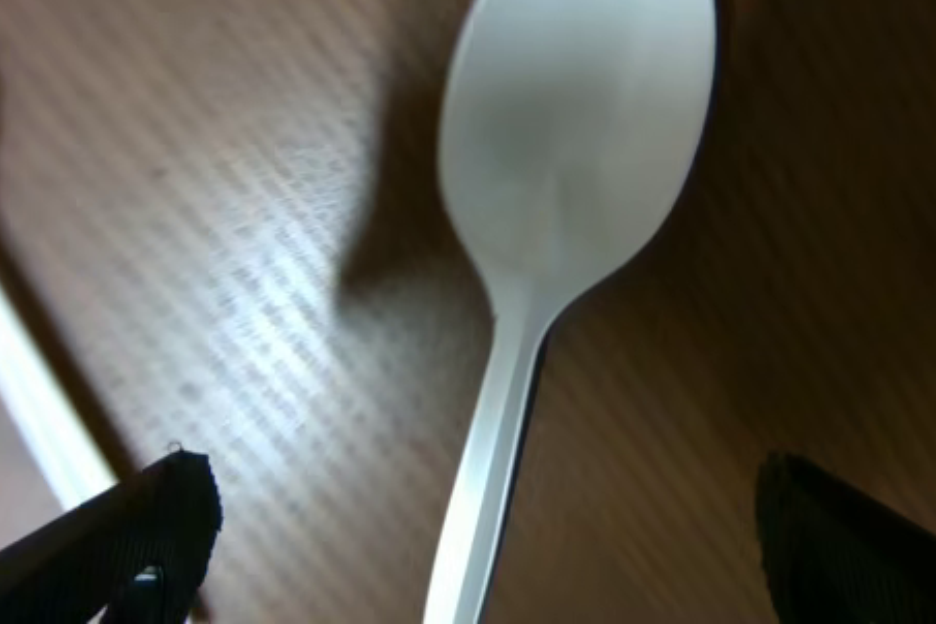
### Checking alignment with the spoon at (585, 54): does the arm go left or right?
right

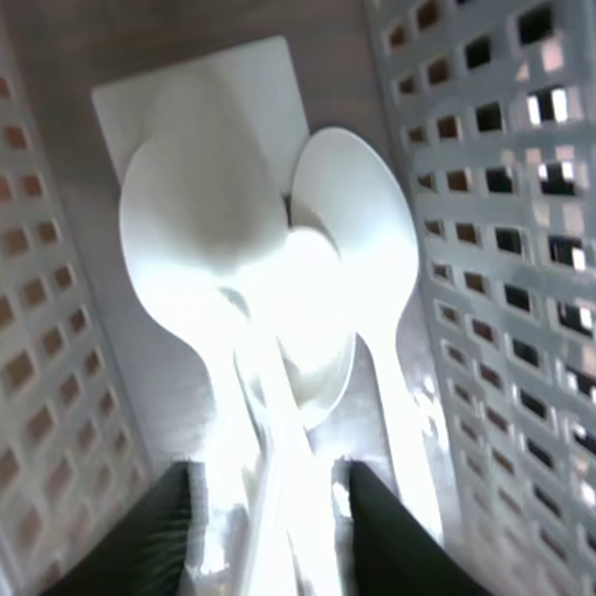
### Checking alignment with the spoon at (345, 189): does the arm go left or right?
right

